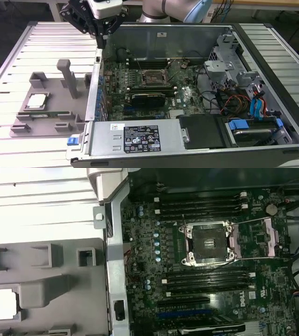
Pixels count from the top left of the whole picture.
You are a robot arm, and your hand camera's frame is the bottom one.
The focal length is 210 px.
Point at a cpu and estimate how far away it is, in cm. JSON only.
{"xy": [4, 303], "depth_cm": 34.6}
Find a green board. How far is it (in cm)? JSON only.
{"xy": [145, 255], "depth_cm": 35.8}
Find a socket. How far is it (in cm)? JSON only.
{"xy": [209, 243], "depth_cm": 35.8}
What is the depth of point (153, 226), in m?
0.360
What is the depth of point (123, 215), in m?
0.360
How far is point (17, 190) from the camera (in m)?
0.376
